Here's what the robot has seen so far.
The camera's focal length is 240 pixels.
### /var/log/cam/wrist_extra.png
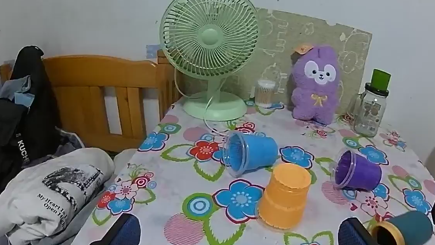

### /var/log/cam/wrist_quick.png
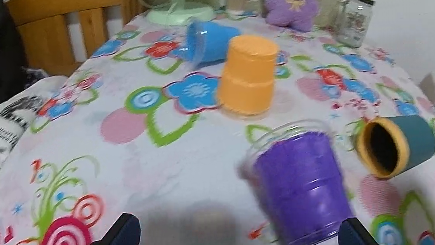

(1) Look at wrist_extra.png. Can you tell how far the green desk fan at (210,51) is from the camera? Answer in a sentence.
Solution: The camera is 46.4 centimetres from the green desk fan at (210,51).
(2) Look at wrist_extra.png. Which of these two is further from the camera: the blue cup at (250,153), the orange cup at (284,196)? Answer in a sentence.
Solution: That would be the blue cup.
